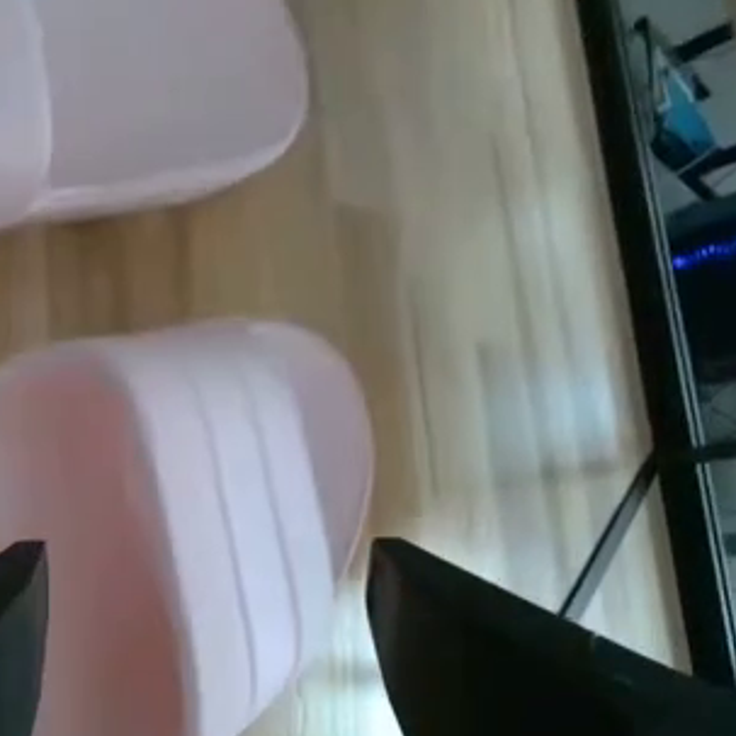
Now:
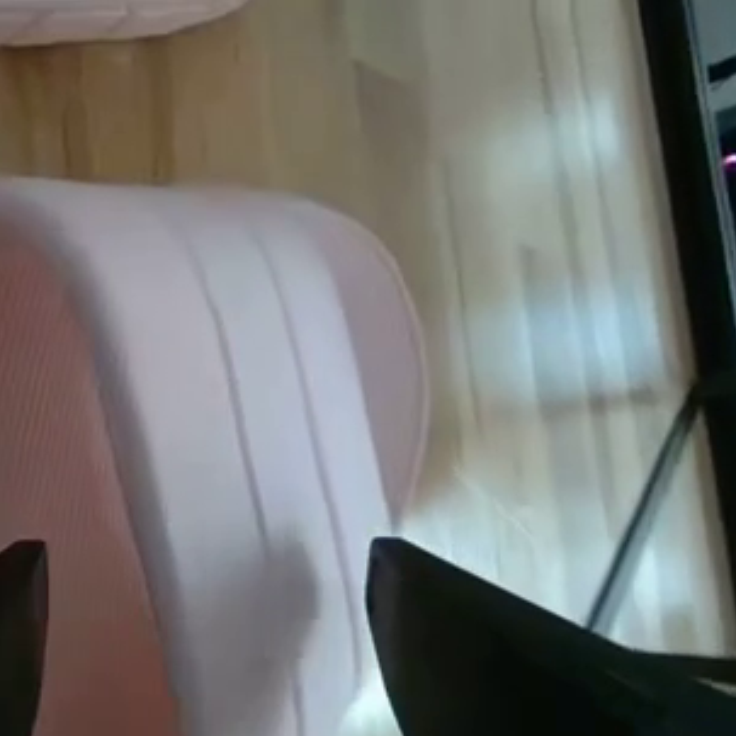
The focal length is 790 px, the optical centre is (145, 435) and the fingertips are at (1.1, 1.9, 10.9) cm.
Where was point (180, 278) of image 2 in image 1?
[184, 396]
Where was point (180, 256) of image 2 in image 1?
[184, 383]
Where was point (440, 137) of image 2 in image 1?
[408, 255]
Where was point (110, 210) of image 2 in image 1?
[140, 355]
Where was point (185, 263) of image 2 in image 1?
[187, 387]
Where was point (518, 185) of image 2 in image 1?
[475, 291]
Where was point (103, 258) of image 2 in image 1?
[136, 385]
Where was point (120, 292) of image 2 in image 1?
[153, 400]
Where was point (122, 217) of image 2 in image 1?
[148, 359]
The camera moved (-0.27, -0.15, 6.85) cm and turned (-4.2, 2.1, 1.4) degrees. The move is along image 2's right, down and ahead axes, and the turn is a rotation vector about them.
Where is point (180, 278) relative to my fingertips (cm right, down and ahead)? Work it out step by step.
In image 1: (184, 396)
Lens distortion: small
With the camera's turn undone = (184, 396) rotated by (4.2, -2.1, -1.4) degrees = (153, 337)
Disparity in y = 337 - 278 = 59 px
Pixels from centre = 337 - 435 = -98 px
Depth = (focal length * move down - pixels from centre * move ahead) / disparity = (790 * (-0.15) - (-98) * 6.85) / 59 = (-118.5 - (-671.3)) / 59 = 552.8 / 59 = 9.4 cm
Right of the camera = (x - centre x) * depth / focal length = (180 - 145) * 9.4 / 790 = 0.4 cm
Down from the camera = (y - centre y) * depth / focal length = (278 - 435) * 9.4 / 790 = -1.9 cm
From the fingertips = (right, down, depth) - fingertips = (0.4, -1.9, 9.4) - (1.1, 1.9, 10.9) = (-0.7, -3.8, -1.5) cm
Between the fingers? no
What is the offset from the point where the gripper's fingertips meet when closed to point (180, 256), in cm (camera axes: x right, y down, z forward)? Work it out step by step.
In image 1: (184, 383)
Lens distortion: small
With the camera's turn undone = (184, 383) rotated by (4.2, -2.1, -1.4) degrees = (153, 324)
Disparity in y = 324 - 256 = 68 px
Pixels from centre = 324 - 435 = -111 px
Depth = (focal length * move down - pixels from centre * move ahead) / disparity = (790 * (-0.15) - (-111) * 6.85) / 68 = (-118.5 - (-760.35)) / 68 = 641.85 / 68 = 9.4 cm
Right of the camera = (x - centre x) * depth / focal length = (180 - 145) * 9.4 / 790 = 0.4 cm
Down from the camera = (y - centre y) * depth / focal length = (256 - 435) * 9.4 / 790 = -2.1 cm
From the fingertips = (right, down, depth) - fingertips = (0.4, -2.1, 9.4) - (1.1, 1.9, 10.9) = (-0.7, -4.0, -1.5) cm
Between the fingers? no
